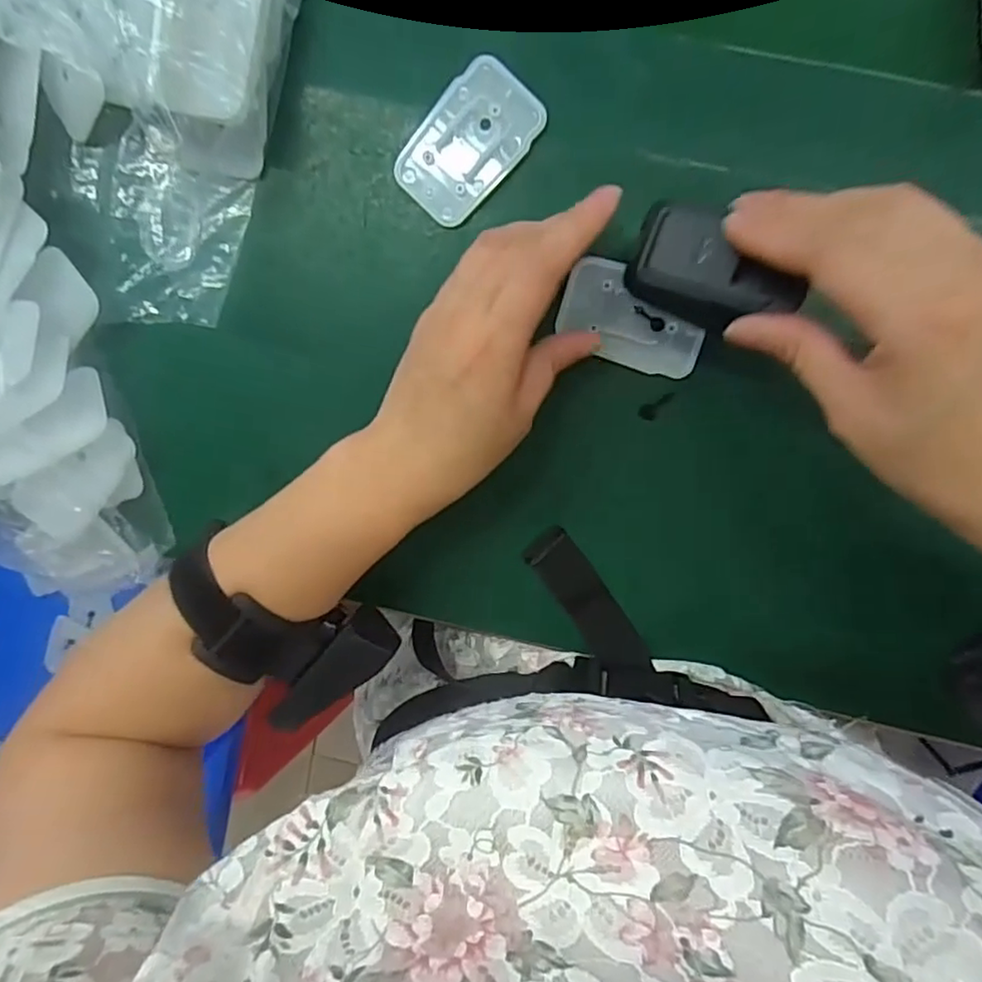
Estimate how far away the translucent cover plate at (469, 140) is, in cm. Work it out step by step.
Edges: (522, 83), (413, 200)
Real size ≈ 7.5 cm
Size in the image = √((522 − 413)² + (200 − 83)²) = 160 px
Focal length ≈ 620 px
Depth = focal length × real size ÷ size in the image = 620 × 7.5 ÷ 160 = 29.1 cm
